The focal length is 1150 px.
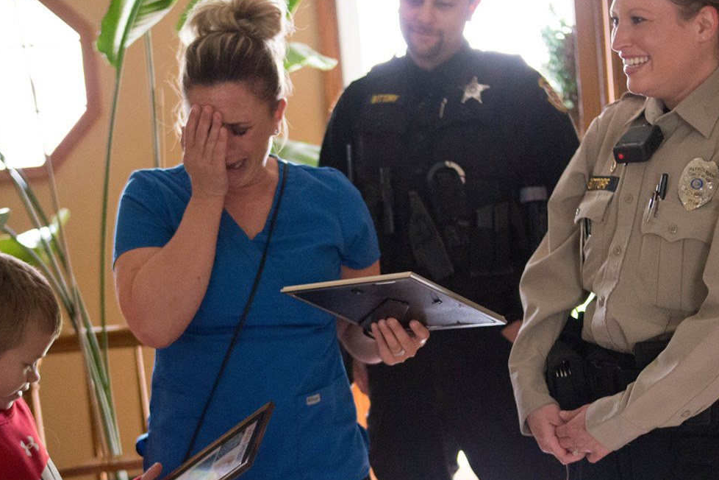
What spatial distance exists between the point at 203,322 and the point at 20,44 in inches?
129

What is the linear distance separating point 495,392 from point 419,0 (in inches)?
31.5

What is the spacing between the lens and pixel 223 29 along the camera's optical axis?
1637 mm

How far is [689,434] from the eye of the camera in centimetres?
162

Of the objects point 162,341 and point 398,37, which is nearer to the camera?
point 162,341

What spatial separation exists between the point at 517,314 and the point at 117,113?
262 centimetres

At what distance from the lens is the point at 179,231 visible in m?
1.59

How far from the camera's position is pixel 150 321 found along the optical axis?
5.20ft

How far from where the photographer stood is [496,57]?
7.99 feet

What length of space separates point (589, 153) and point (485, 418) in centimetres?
70

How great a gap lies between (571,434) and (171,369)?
59cm

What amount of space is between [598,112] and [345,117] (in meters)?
1.91

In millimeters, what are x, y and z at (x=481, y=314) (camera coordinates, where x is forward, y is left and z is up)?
(1659, -175, -108)

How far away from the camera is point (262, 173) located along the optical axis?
67.1 inches

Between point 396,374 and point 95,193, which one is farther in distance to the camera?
point 95,193

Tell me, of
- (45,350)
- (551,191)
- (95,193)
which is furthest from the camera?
(95,193)

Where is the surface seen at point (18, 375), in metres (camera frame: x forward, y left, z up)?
(1.54, 0.46, -0.18)

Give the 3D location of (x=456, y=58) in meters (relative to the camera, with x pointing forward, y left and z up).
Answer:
(2.43, -0.20, 0.37)

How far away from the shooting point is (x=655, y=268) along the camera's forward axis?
165cm

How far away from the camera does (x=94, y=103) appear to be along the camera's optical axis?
4.51 metres

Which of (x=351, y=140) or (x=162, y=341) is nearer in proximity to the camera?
(x=162, y=341)

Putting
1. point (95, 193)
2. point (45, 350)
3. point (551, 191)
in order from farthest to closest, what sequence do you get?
1. point (95, 193)
2. point (551, 191)
3. point (45, 350)

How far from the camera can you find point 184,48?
5.51 feet
